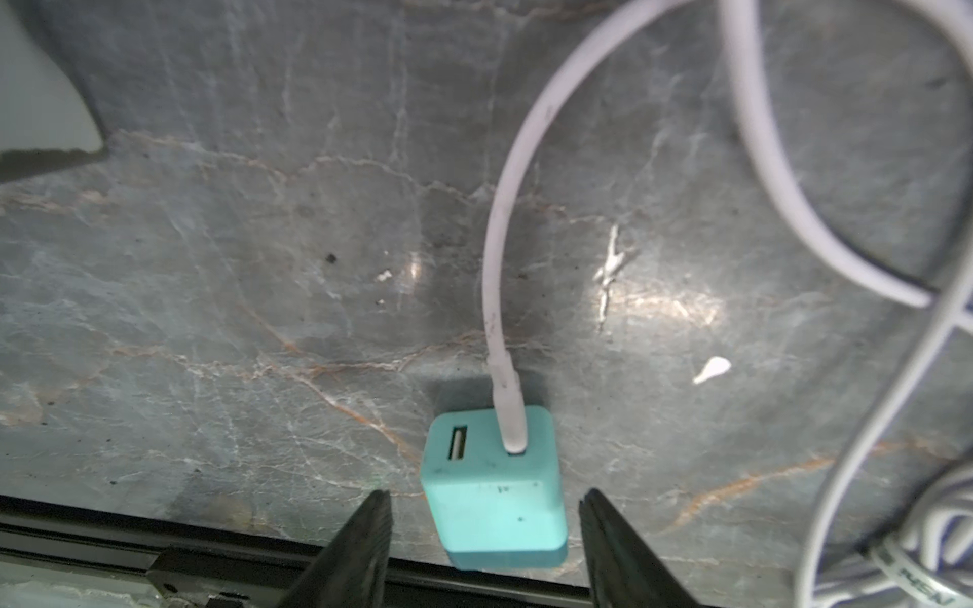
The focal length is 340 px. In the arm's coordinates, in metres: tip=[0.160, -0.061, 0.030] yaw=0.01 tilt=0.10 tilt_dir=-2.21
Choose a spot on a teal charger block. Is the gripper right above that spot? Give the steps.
Teal charger block: at (494, 497)
Going straight down, the gripper lands at: (484, 499)
Gap right in the image: about 0.003 m
Gap up in the image: about 0.001 m
Image right, in the arm's axes = (cos(yaw), sin(yaw)) = (cos(0.01), sin(0.01)) = (1.000, 0.010)
Image up, in the arm's axes = (-sin(yaw), cos(yaw)) = (-0.010, 1.000)
Move = gap right * image right + gap up * image up = 0.003 * (1.000, 0.010) + 0.001 * (-0.010, 1.000) = (0.003, 0.001) m
New position = tip + move = (0.160, -0.061) + (0.003, 0.001) = (0.163, -0.060) m
Distance to move = sqrt(0.003^2 + 0.001^2) = 0.003 m
Lined up (within 0.02 m)? 0.003 < 0.02, so yes
